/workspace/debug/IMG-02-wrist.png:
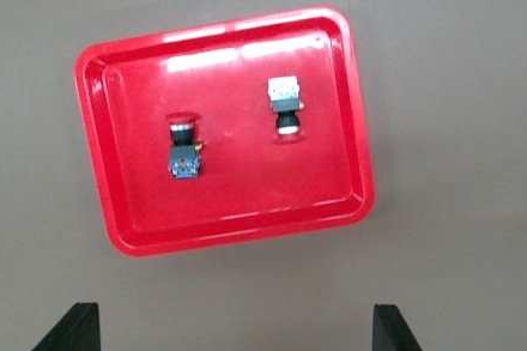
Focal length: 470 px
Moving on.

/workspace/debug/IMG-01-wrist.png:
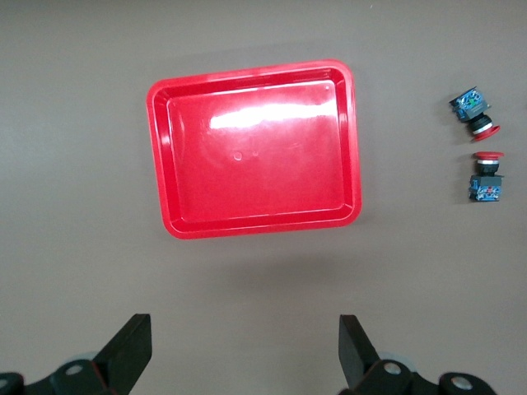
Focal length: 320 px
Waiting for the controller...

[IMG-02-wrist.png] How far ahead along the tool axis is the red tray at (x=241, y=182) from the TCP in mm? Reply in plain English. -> About 425 millimetres.
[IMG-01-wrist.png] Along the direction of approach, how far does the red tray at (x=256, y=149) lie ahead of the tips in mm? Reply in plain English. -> Close to 387 millimetres.
